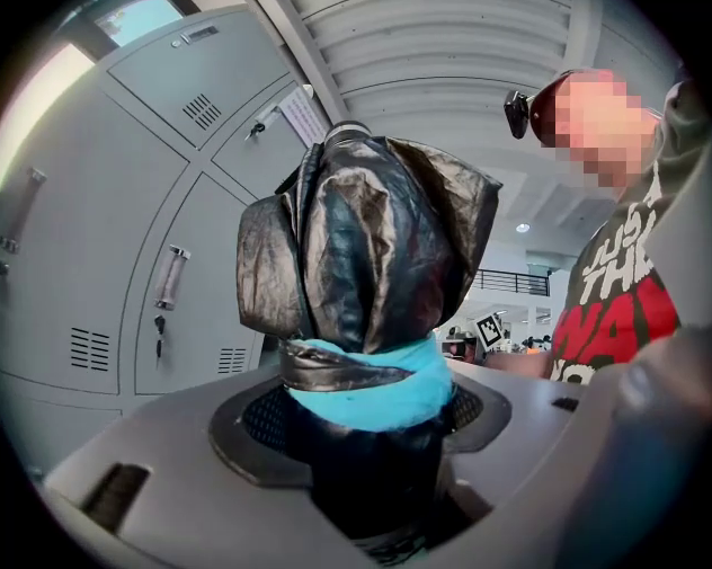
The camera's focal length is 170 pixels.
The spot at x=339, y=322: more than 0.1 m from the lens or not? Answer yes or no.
no
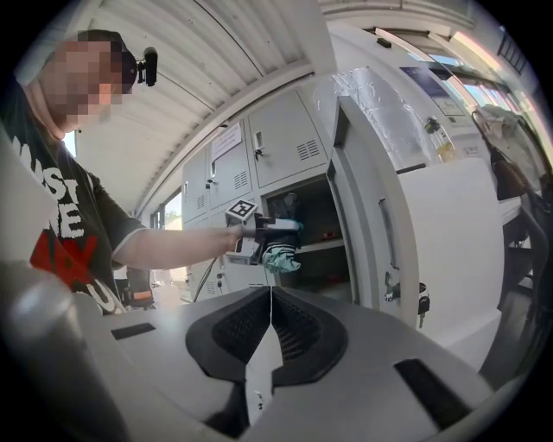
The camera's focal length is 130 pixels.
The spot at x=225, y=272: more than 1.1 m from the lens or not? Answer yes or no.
no
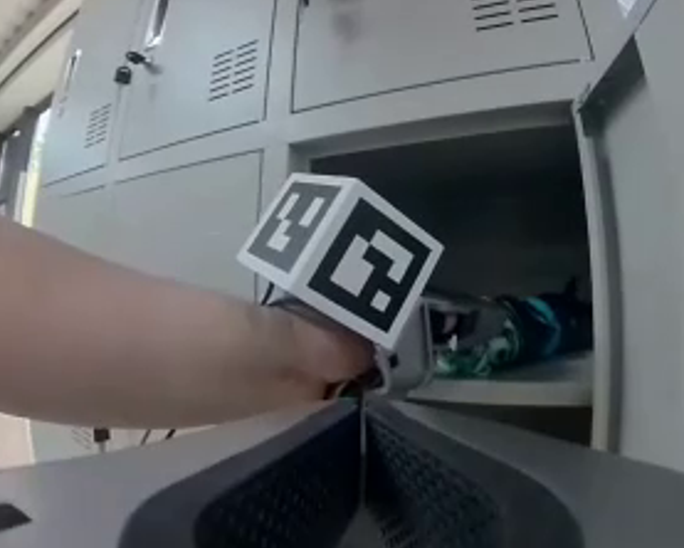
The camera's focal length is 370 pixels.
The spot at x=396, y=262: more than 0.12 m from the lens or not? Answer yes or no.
yes
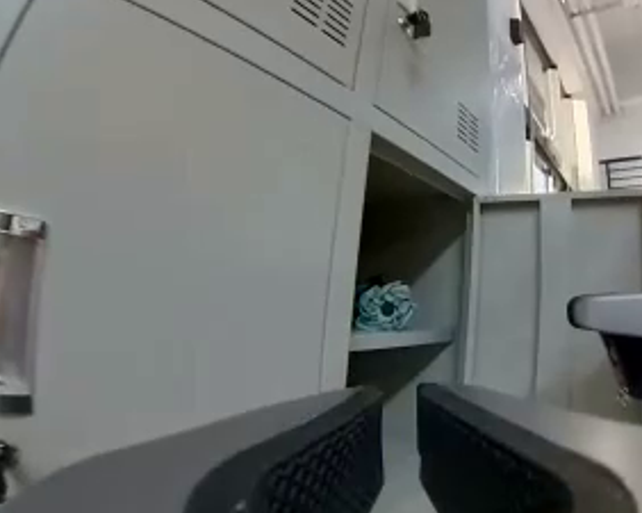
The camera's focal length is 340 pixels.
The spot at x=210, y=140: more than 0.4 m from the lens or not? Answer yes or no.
no
